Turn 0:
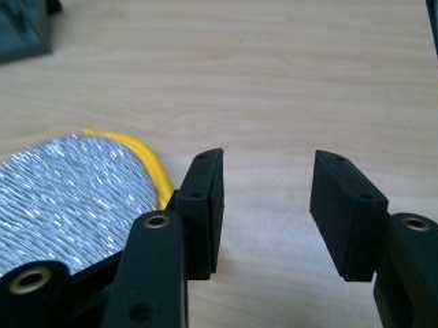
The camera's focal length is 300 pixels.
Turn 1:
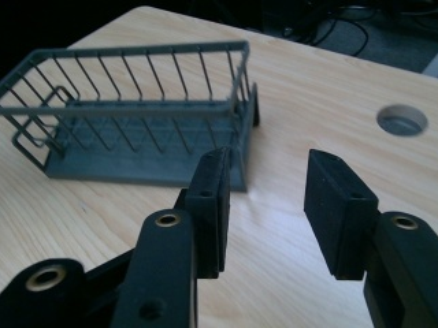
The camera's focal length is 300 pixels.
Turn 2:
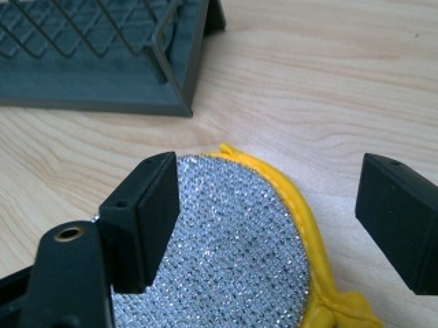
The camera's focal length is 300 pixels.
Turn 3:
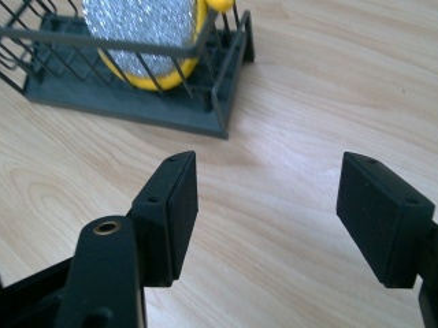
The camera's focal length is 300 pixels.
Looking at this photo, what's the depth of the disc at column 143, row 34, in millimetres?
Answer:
215
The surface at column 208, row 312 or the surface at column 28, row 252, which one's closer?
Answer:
surface at column 208, row 312
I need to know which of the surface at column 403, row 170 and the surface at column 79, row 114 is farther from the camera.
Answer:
surface at column 79, row 114
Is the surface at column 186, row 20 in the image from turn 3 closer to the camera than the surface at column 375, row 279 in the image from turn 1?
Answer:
No
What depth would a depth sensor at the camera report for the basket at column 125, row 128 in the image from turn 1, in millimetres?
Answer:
334
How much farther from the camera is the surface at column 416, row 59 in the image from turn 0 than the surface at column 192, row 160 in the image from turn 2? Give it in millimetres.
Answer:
61
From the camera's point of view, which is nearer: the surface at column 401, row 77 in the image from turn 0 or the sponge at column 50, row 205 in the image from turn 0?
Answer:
sponge at column 50, row 205 in the image from turn 0
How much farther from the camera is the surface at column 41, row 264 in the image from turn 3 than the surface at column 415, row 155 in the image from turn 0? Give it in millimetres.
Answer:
91
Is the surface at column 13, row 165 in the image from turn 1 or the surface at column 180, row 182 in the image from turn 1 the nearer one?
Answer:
surface at column 180, row 182 in the image from turn 1
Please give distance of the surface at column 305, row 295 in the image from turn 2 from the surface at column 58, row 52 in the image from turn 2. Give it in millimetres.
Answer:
244
